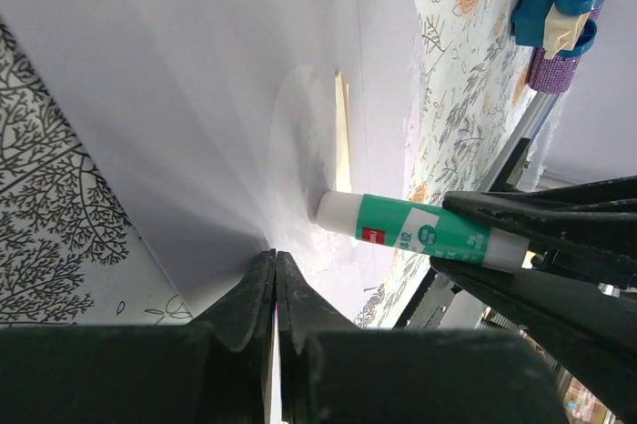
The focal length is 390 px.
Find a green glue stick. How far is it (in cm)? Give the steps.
Position in the image: (417, 227)
Edge pixels: (319, 206), (526, 251)
Size in pixels = √((526 − 319)² + (251 − 206)²) = 212 px
Real size ≈ 7.6 cm
Distance from the camera = focal length × real size ÷ size in pixels = 390 × 7.6 ÷ 212 = 14.0 cm
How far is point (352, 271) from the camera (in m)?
0.22
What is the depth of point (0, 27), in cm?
6.8
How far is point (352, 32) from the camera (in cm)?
14.6
